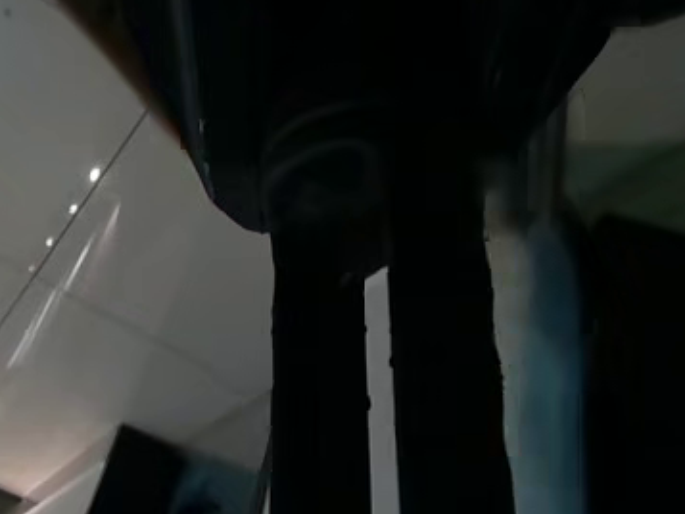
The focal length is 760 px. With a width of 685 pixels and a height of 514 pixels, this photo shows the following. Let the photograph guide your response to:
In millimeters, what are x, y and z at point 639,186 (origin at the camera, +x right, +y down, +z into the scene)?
(332, -77, 889)

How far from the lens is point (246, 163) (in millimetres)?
73

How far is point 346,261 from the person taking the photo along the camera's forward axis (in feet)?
0.247

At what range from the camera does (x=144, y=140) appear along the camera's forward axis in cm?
91.8

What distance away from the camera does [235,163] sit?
73mm

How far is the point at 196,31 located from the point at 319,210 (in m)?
0.020

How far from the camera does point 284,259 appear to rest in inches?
2.99

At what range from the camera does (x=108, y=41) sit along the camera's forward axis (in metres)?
0.693

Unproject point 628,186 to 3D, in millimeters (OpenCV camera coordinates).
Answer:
(320, -77, 890)

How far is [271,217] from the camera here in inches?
2.91

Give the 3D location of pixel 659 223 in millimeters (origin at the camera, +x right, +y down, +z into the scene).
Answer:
(366, -37, 919)

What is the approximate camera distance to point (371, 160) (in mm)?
69

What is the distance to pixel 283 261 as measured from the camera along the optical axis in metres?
0.076
